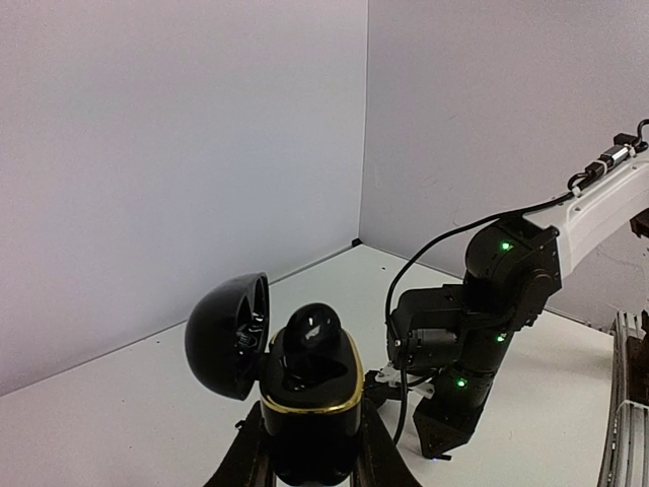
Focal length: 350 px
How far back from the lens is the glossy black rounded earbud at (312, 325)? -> approx. 8.5 cm
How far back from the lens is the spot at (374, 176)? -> approx. 91.9 cm
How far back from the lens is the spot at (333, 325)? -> approx. 8.7 cm
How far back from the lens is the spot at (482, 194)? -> approx. 73.0 cm
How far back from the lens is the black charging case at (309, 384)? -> approx. 7.4 cm
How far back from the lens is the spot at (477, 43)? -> approx. 62.4 cm
